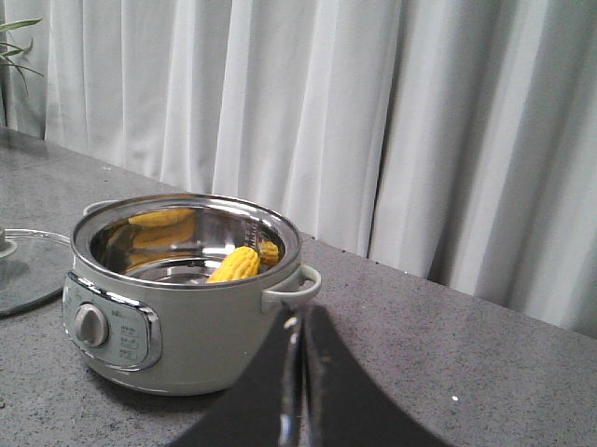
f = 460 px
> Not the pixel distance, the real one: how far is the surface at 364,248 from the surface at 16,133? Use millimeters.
1086 mm.
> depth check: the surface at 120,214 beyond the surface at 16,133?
Nope.
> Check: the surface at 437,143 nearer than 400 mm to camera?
Nope.
